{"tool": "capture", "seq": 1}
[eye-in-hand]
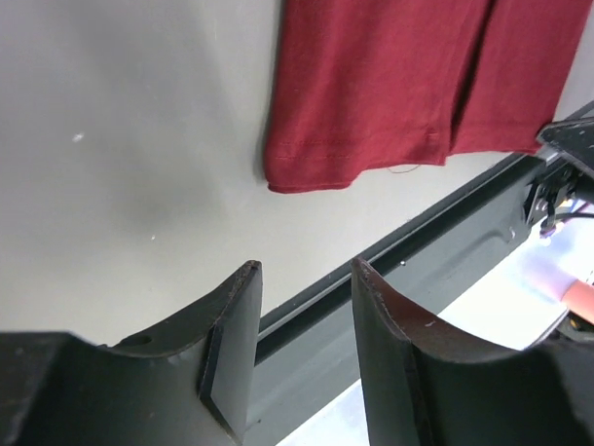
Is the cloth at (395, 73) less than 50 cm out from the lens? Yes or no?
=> Yes.
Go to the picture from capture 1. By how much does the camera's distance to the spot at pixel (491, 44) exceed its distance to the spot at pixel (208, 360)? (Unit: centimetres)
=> by 15 cm
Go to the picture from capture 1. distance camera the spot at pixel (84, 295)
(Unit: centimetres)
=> 16 cm from the camera.
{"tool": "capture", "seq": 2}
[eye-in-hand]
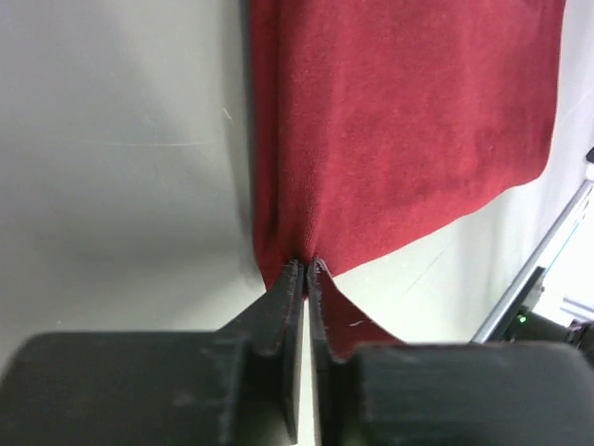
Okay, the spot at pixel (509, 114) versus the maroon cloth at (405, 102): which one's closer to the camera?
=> It's the maroon cloth at (405, 102).
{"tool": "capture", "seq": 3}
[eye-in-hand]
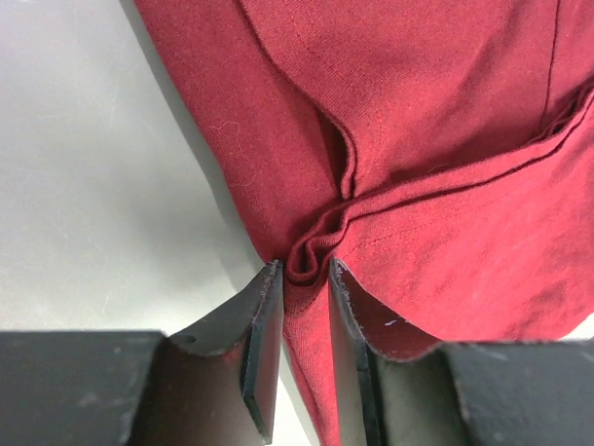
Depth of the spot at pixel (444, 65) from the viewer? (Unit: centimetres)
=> Close to 15 cm.
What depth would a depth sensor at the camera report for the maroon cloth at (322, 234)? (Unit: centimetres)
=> 15 cm from the camera.
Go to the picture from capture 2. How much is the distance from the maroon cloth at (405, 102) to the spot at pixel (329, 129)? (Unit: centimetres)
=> Looks like 5 cm.
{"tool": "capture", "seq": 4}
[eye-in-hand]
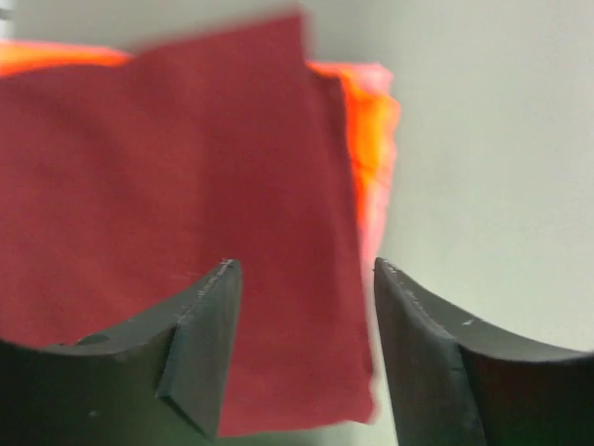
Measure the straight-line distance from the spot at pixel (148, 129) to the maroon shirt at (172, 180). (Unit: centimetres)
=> approx 3 cm
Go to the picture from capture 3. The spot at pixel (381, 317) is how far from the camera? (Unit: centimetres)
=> Somewhere near 9 cm.
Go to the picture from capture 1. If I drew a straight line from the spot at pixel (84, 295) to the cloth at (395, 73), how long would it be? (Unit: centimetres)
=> They're about 18 cm apart.
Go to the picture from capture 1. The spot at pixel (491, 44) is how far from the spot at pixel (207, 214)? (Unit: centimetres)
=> I'd say 20 cm.
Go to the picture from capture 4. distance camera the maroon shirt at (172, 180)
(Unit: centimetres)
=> Estimated at 22 cm.
